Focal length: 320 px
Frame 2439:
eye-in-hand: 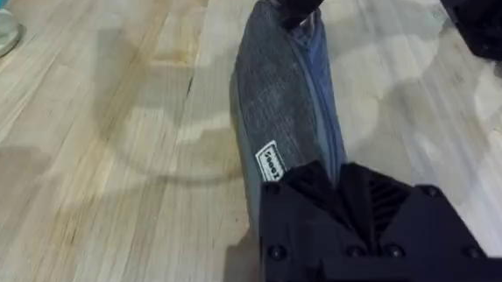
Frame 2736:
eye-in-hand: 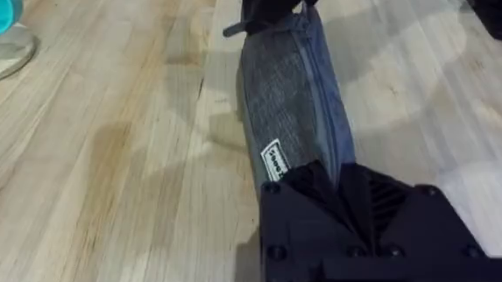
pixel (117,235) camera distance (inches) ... 9.2
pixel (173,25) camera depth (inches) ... 15.4
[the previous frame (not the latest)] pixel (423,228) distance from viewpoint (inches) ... 4.3
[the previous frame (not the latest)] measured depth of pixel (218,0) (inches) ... 17.2
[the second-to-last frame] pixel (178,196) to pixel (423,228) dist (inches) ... 7.4
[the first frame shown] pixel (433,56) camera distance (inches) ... 17.2
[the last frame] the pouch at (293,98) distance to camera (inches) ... 9.0
